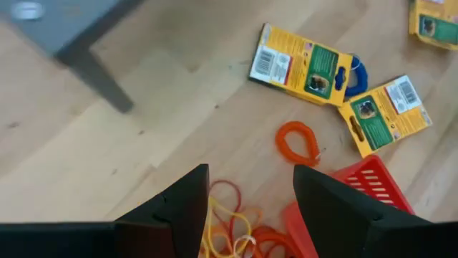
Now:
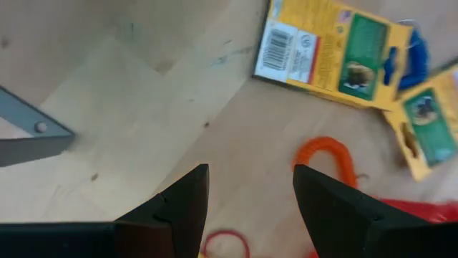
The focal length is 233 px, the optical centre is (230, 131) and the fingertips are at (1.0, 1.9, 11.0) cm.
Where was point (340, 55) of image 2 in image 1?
[306, 69]
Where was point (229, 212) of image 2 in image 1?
[227, 168]
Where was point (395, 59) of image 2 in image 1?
[343, 74]
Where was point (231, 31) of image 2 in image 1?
[236, 50]
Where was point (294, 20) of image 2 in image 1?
[276, 46]
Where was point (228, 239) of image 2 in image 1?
[226, 187]
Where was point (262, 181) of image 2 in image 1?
[252, 149]
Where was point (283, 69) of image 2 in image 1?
[268, 74]
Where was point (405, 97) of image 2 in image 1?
[352, 100]
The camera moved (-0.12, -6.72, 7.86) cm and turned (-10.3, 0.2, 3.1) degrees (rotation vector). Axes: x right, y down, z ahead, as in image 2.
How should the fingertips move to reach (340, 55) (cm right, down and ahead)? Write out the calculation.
Same point in image 1: (306, 69)
Lens distortion: small
Corrected for the turn = (306, 69) rotated by (10.3, -0.2, -3.1) degrees = (305, 17)
Parallax in y = 17 - 55 = -38 px
Pixels from centre = 17 - 131 = -114 px
Depth = (focal length · move down - pixels from centre · move ahead) / parallax = (233 · (-6.72) - (-114) · 7.86) / (-38) = (-1565.76 - (-896.04)) / (-38) = -669.72 / (-38) = 17.6 cm
Right of the camera = (x - centre x) · depth / focal length = (340 - 230) · 17.6 / 233 = 8.3 cm
Down from the camera = (y - centre y) · depth / focal length = (55 - 131) · 17.6 / 233 = -5.7 cm
Offset = (right, down, depth) - fingertips = (8.3, -5.7, 17.6) - (1.0, 1.9, 11.0) = (7.3, -7.6, 6.6) cm
Would closing now pinch that exact spot? no
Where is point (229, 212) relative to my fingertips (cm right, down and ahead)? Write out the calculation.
Same point in image 1: (227, 168)
Lens distortion: small
Corrected for the turn = (227, 168) rotated by (10.3, -0.2, -3.1) degrees = (227, 126)
Parallax in y = 126 - 212 = -86 px
Pixels from centre = 126 - 131 = -5 px
Depth = (focal length · move down - pixels from centre · move ahead) / parallax = (233 · (-6.72) - (-5) · 7.86) / (-86) = (-1565.76 - (-39.3)) / (-86) = -1526.46 / (-86) = 17.7 cm
Right of the camera = (x - centre x) · depth / focal length = (229 - 230) · 17.7 / 233 = -0.1 cm
Down from the camera = (y - centre y) · depth / focal length = (212 - 131) · 17.7 / 233 = 6.2 cm
Offset = (right, down, depth) - fingertips = (-0.1, 6.2, 17.7) - (1.0, 1.9, 11.0) = (-1.1, 4.3, 6.7) cm
Would closing now pinch that exact spot? no
